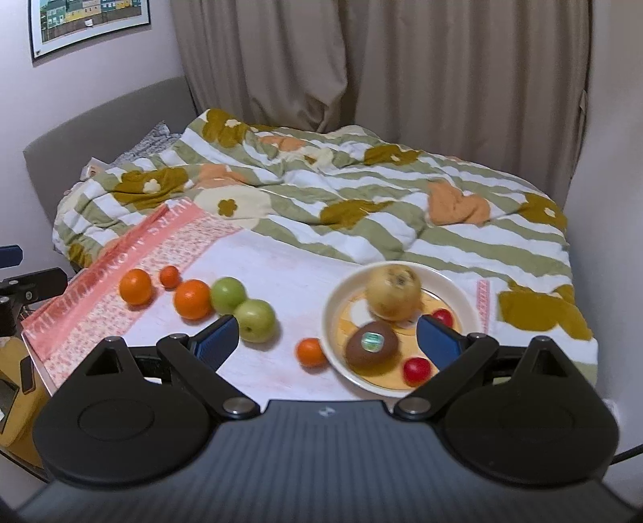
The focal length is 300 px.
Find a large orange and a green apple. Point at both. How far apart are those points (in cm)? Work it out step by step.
Large orange: at (193, 304), depth ≈ 37.1 cm
Green apple: at (255, 316), depth ≈ 34.0 cm
Gap across the image ≈ 9.6 cm
Depth gap = 37.1 - 34.0 = 3.1 cm
Total distance = √(gap across the image² + depth gap²) = √(9.6² + 3.1²) = 10.1 cm
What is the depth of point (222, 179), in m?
1.049
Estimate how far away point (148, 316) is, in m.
0.391
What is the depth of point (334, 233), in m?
0.794
